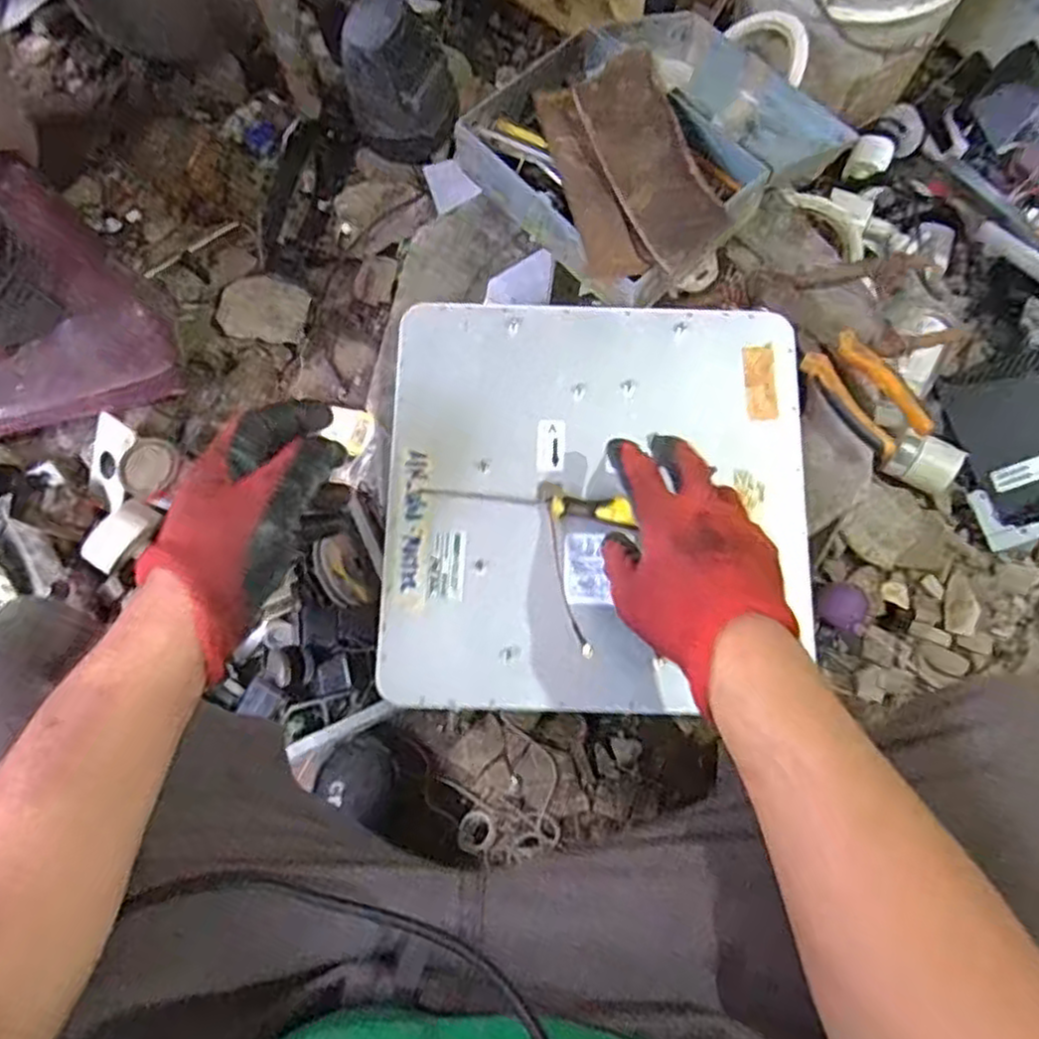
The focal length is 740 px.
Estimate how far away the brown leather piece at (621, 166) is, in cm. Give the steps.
Endpoints: (580, 81), (678, 284)
Real size: about 17.8 cm
Apparent size = sqrt((678 - 580)^2 + (284 - 81)^2) = 225 px
Distance from the camera = focal length * real size / apparent size = 740 * 17.8 / 225 = 58.5 cm
